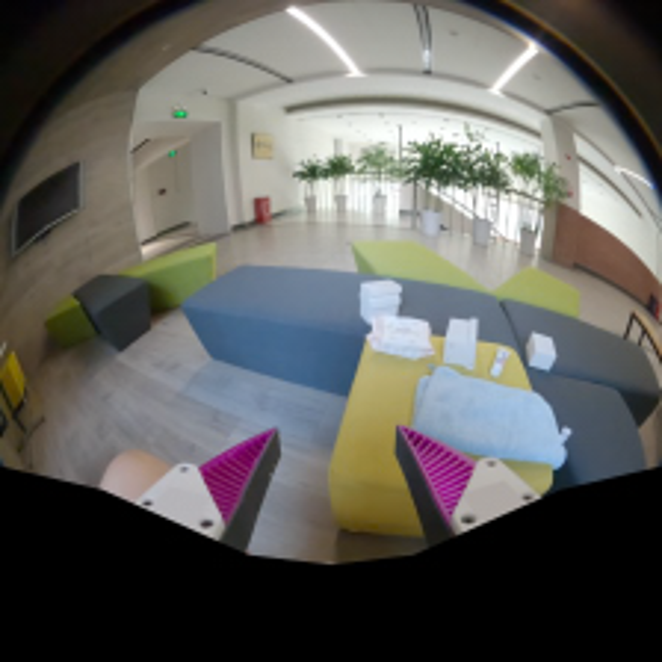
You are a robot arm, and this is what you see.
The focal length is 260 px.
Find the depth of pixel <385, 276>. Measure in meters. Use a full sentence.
The depth of pixel <385, 276> is 1.116m.
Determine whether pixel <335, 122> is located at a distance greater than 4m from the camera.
Yep
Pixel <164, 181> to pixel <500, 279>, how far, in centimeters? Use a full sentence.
The straight-line distance between pixel <164, 181> and pixel <500, 279> is 805.7cm.
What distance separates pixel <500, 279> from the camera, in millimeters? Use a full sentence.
The depth of pixel <500, 279> is 2266mm.
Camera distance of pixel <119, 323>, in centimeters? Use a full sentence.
The estimated depth of pixel <119, 323> from the camera is 125.5cm.
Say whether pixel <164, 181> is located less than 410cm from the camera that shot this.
Nope
